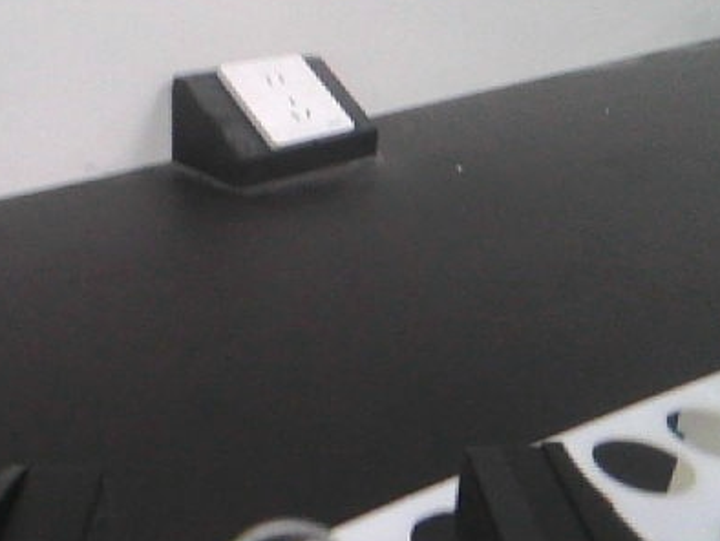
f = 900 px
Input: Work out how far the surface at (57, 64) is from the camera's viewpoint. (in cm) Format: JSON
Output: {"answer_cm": 61.5}
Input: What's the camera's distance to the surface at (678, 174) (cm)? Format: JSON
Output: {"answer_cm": 74.5}
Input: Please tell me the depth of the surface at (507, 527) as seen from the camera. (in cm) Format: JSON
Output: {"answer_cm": 10.1}
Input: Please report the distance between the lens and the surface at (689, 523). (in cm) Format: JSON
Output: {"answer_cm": 20.9}
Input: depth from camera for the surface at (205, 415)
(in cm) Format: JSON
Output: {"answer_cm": 39.7}
